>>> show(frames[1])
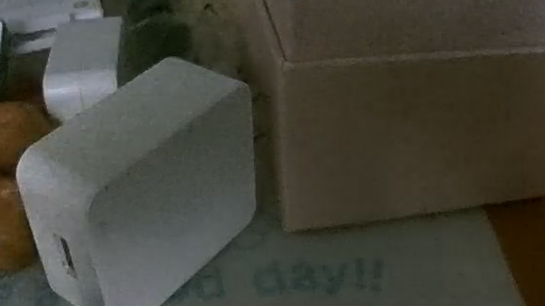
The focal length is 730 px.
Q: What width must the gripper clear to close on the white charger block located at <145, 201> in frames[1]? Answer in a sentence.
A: The white charger block located at <145, 201> in frames[1] measures 6.3 centimeters across.
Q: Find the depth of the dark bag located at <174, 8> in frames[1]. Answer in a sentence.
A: The camera depth at the dark bag located at <174, 8> in frames[1] is 25.6 centimeters.
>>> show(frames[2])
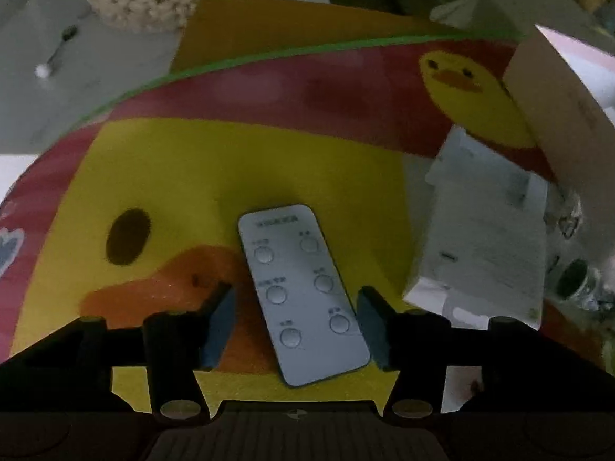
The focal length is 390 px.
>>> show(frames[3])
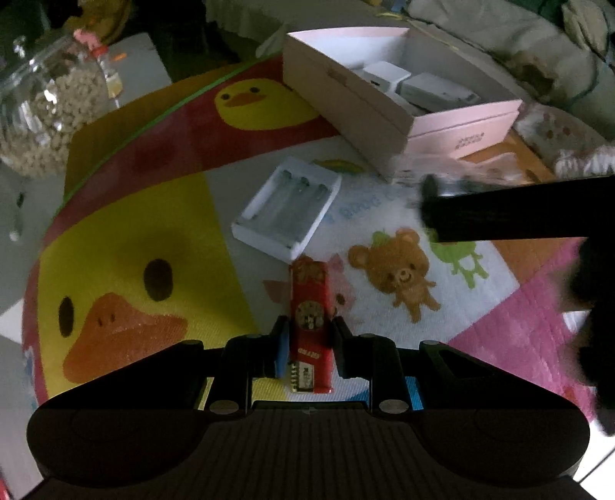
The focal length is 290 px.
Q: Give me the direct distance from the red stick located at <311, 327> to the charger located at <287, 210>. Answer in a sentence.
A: distance from the red stick located at <311, 327> to the charger located at <287, 210> is roughly 9.0 centimeters
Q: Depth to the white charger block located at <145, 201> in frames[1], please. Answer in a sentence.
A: The white charger block located at <145, 201> in frames[1] appears at a camera distance of 15.1 centimeters.
